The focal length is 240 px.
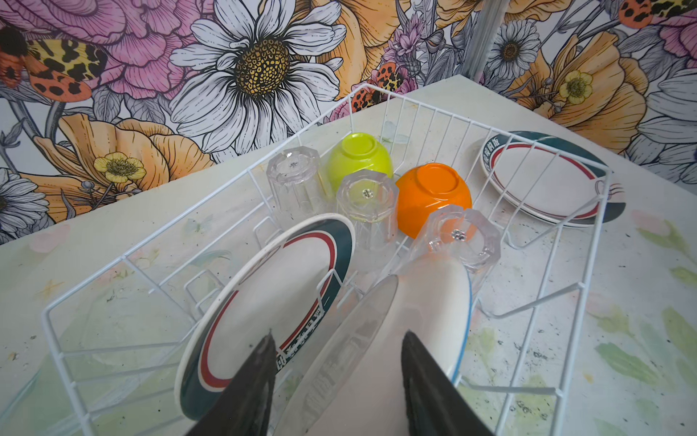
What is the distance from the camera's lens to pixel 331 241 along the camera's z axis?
20.5 centimetres

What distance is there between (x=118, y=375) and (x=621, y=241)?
65.1 cm

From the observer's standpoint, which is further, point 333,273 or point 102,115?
point 102,115

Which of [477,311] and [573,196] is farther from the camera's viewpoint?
[573,196]

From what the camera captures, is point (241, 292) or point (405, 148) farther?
point (405, 148)

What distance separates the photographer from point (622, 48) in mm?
449

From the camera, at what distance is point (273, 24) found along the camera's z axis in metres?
0.397

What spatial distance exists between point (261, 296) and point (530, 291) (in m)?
0.325

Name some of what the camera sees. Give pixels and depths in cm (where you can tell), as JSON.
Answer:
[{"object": "upturned lime-green bowl", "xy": [358, 158], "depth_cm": 34.1}, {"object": "upright teal-and-red-banded plate", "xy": [271, 294], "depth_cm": 17.8}, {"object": "white blue-edged plate", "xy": [434, 302]}, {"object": "upturned orange bowl", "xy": [434, 196], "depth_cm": 30.1}]

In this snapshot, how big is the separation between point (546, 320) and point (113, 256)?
579 millimetres

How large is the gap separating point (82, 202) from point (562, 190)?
0.794 m

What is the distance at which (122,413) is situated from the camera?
0.247 m

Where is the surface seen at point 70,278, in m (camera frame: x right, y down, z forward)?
(-0.372, 0.089, 0.338)

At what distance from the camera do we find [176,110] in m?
0.404

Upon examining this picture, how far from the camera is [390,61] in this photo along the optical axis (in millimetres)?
554

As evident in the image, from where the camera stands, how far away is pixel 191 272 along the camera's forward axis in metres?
0.337

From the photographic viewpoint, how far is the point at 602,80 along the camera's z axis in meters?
0.486

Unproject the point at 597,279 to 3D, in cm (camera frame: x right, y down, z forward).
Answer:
(32.9, 8.3, 31.2)
